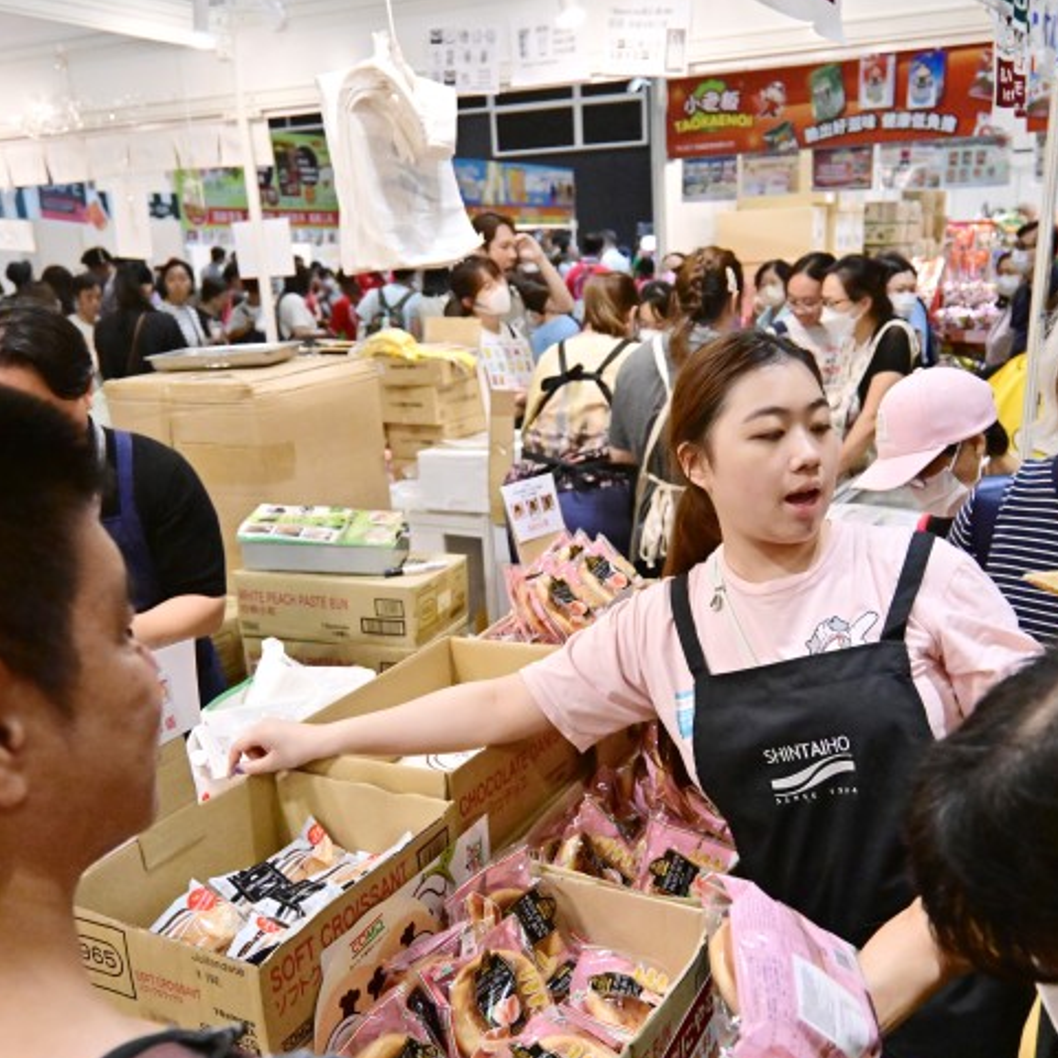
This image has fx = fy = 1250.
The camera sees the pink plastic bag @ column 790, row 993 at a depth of 3.1 feet.
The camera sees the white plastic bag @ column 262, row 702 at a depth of 5.9 feet.
